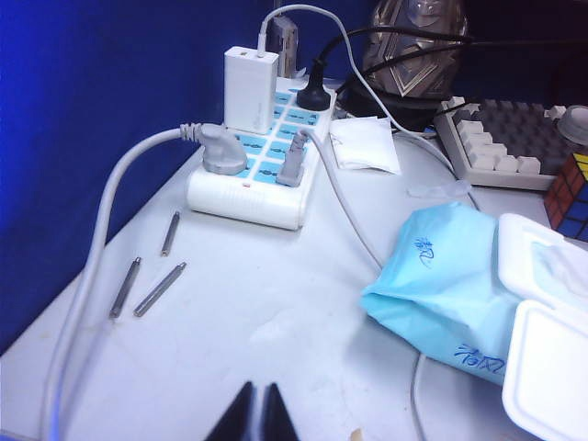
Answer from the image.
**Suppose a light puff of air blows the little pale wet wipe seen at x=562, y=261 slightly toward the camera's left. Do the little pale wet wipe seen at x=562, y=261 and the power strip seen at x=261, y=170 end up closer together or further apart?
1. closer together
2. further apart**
1. closer together

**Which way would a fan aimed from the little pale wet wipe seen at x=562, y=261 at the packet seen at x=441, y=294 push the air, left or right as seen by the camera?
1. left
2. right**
1. left

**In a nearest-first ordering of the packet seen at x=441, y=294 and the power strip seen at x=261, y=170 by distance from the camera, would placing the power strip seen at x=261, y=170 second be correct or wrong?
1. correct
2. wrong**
1. correct

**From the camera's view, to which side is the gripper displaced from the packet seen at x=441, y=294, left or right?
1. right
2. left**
2. left

